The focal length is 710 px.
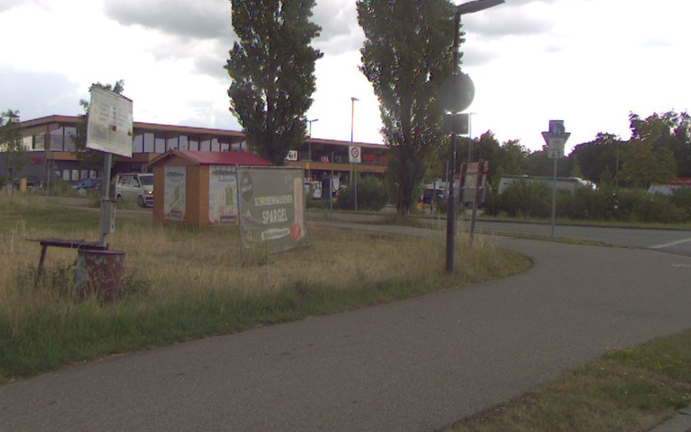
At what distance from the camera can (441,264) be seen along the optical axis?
1144 cm

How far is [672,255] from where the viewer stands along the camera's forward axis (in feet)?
54.0

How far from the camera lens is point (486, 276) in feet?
38.6

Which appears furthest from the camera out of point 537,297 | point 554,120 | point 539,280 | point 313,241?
point 554,120

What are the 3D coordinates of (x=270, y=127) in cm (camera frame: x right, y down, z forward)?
(-315, -356, 2948)

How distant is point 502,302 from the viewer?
930 centimetres

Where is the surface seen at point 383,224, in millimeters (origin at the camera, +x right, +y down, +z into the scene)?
(1129, 251, 22821)

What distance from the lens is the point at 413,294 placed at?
32.0 feet

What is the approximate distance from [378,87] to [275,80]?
596 centimetres

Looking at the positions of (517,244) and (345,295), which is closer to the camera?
(345,295)

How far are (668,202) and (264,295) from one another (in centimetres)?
2983

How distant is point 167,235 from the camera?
1962 cm

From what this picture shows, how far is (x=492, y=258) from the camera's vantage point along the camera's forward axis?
12999 millimetres

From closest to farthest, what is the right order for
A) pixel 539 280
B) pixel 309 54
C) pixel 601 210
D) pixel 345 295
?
pixel 345 295 → pixel 539 280 → pixel 309 54 → pixel 601 210

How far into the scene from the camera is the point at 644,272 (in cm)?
1287

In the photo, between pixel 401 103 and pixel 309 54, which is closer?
pixel 401 103

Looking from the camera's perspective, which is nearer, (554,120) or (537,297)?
(537,297)

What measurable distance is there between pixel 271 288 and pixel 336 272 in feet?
10.2

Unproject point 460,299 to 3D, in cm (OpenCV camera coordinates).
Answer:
(139, 101, 939)

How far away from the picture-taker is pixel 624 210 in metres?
34.6

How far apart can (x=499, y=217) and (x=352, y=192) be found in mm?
8718

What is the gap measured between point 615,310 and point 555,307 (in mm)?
670

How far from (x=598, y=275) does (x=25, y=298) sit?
9.02m
